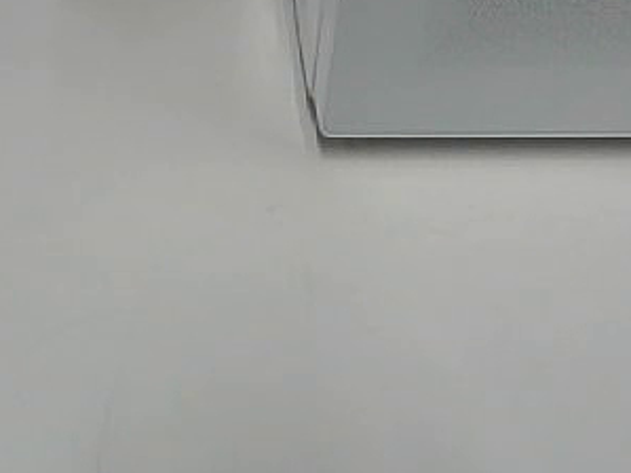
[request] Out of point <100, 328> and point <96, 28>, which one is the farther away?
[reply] point <96, 28>
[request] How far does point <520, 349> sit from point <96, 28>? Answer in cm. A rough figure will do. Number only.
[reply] 31
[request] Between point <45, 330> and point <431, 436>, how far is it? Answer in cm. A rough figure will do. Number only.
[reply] 17
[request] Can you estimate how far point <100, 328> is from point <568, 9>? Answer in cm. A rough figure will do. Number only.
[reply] 26
